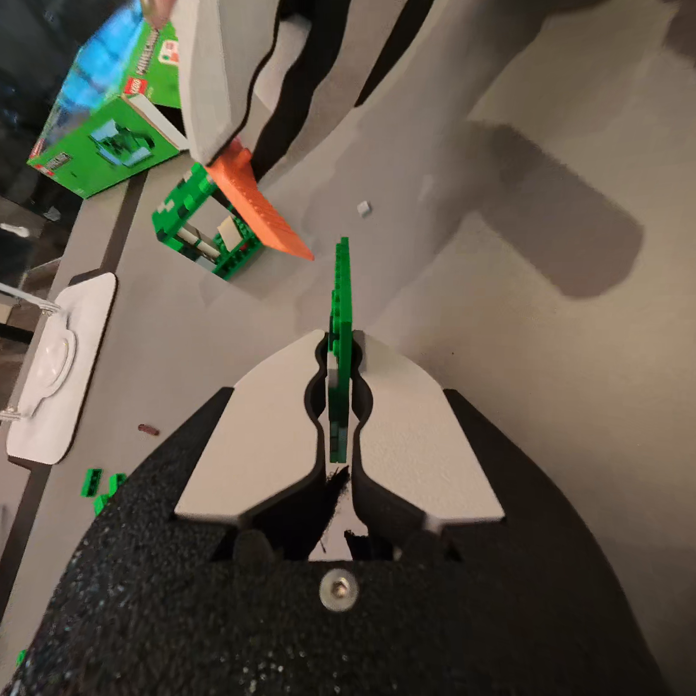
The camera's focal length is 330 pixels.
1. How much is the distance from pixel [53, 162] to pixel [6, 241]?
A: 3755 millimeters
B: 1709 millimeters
A
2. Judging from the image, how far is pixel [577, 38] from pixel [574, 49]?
7 millimeters
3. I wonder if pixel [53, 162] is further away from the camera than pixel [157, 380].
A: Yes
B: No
A
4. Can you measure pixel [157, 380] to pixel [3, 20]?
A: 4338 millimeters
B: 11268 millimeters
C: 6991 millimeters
A
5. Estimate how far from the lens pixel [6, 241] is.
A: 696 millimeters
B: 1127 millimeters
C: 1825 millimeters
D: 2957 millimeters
D
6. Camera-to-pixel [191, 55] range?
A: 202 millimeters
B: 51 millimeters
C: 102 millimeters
C
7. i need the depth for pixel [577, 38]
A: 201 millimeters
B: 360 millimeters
A
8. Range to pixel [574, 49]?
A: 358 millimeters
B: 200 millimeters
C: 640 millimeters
B
